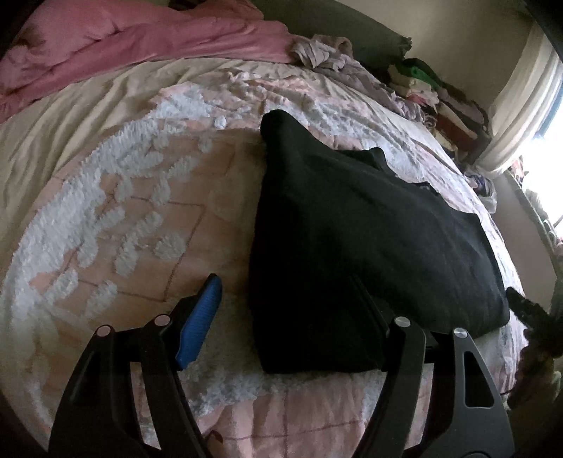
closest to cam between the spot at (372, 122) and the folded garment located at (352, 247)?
The folded garment located at (352, 247)
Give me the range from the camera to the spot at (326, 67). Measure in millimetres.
Approximately 725 mm
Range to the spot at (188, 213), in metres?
Approximately 0.143 m
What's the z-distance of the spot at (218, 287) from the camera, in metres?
Approximately 0.108 m
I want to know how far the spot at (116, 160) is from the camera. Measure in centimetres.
Approximately 14.4 cm
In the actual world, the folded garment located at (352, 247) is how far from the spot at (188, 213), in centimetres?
Approximately 11.2 cm
